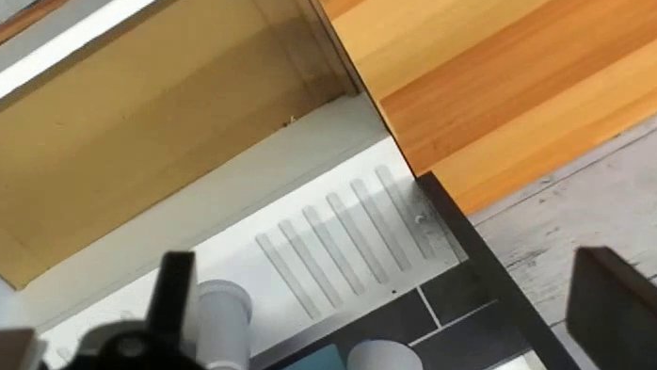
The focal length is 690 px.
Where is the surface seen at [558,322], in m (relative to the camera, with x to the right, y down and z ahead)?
(0.117, 0.070, 0.362)

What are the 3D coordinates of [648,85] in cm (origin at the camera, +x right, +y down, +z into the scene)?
(19.6, -6.1, 44.4)

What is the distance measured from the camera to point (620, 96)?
17.49 inches

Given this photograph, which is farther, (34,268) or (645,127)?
(34,268)

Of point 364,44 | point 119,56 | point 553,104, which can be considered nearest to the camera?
point 364,44

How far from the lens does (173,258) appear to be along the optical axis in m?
0.145

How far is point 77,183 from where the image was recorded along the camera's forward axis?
52.1 cm

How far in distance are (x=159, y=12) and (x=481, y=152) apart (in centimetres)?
23.4

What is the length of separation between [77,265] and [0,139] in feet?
0.371

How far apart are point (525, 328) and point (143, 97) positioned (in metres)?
0.315

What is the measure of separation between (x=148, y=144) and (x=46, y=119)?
76mm

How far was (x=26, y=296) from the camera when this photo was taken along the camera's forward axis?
21.17 inches

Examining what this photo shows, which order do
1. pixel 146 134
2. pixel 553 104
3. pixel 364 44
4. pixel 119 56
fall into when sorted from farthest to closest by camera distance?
pixel 146 134 → pixel 119 56 → pixel 553 104 → pixel 364 44

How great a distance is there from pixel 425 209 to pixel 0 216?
322 mm

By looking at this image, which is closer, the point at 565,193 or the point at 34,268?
the point at 565,193

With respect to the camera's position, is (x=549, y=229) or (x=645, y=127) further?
(x=645, y=127)

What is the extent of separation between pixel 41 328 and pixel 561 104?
0.381 m

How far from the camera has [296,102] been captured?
1.726ft

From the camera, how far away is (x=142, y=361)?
0.107 metres

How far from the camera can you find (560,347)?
30.8 cm

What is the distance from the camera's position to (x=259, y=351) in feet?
1.644

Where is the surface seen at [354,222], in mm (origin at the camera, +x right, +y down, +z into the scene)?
(17, 25, 467)

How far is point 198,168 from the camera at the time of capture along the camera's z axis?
1.772ft
